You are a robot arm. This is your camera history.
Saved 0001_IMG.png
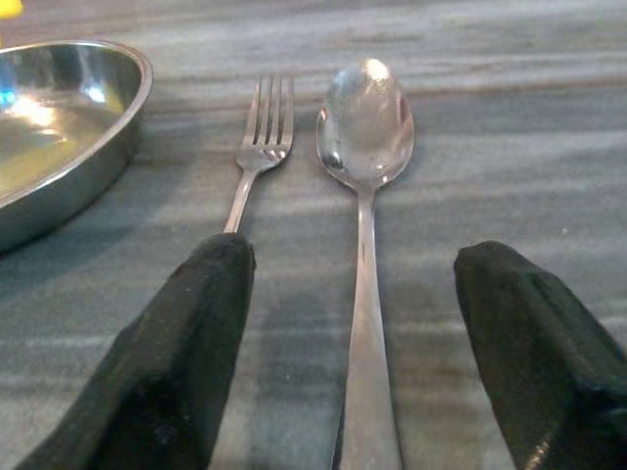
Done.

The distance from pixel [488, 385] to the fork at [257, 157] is 122 mm.
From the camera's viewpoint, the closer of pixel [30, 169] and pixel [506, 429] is pixel [506, 429].
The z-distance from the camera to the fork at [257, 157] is 168 mm.
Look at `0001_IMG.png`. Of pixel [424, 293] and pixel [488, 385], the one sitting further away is pixel [424, 293].
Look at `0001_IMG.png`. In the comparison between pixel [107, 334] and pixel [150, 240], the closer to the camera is pixel [107, 334].
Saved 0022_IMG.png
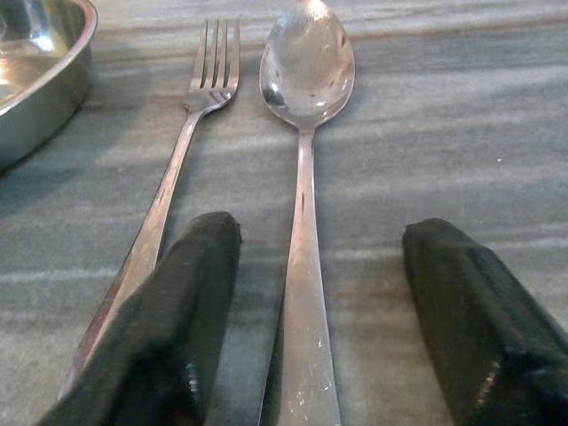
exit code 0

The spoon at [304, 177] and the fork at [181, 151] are 48 mm apart.
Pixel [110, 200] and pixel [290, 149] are 66 mm apart.
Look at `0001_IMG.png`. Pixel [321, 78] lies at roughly 216 mm from the camera.
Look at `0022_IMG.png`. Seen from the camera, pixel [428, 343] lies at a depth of 84 mm.
